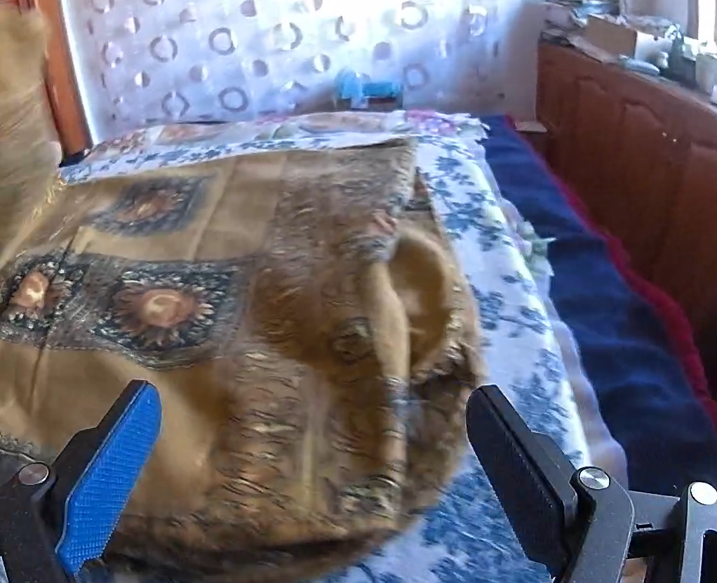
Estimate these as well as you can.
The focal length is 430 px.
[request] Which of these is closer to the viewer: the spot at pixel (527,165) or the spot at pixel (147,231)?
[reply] the spot at pixel (147,231)
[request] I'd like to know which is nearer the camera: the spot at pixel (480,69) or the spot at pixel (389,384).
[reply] the spot at pixel (389,384)
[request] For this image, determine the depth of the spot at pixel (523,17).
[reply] 171.6 cm
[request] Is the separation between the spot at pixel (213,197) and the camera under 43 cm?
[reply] yep
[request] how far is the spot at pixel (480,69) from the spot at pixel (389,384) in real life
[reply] 212.5 cm
